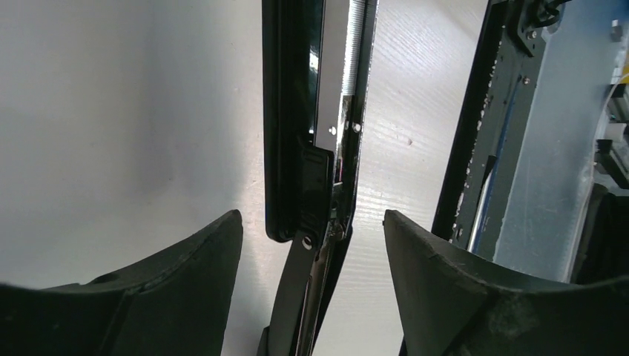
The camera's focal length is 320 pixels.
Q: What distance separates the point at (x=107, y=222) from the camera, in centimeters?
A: The point at (x=107, y=222) sits about 15.1 centimeters away.
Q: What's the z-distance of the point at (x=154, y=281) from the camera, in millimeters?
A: Around 71 millimeters.
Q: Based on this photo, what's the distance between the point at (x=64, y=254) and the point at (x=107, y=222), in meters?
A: I'd say 0.021 meters.
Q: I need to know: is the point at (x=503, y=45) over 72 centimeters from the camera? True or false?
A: false
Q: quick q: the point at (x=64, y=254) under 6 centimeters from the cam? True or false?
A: false
